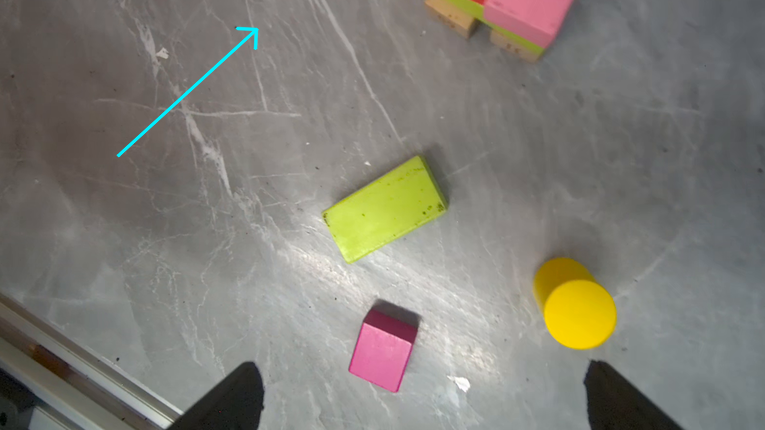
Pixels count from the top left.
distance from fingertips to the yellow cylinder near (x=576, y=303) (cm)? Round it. around 8 cm
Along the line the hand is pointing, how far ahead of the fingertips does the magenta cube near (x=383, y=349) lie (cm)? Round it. around 6 cm
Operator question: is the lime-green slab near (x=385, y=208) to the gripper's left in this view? yes
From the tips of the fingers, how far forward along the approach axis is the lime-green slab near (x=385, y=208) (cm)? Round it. around 8 cm
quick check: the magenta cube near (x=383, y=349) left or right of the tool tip left
